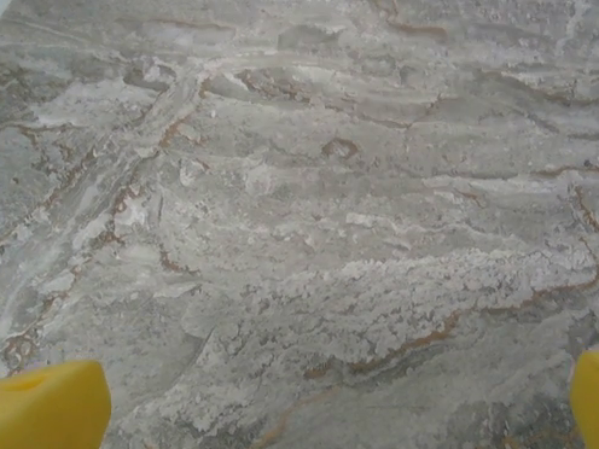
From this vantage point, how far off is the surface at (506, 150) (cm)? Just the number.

19.1

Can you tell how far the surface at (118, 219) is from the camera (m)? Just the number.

0.189

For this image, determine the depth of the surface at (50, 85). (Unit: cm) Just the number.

23.4

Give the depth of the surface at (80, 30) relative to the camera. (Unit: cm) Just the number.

25.6

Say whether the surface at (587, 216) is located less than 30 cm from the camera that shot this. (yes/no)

Yes

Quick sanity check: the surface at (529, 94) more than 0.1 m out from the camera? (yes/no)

Yes

